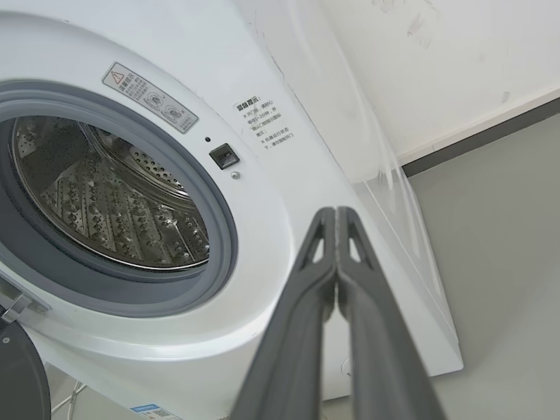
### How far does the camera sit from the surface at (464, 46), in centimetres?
75.7 cm

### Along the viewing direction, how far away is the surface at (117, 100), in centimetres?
33.9 cm

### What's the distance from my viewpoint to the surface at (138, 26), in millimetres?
275 mm

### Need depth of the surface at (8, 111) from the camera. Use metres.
0.362 m

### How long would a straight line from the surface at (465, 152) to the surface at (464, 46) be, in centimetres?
28.3 cm

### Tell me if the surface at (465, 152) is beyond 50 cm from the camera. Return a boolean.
true

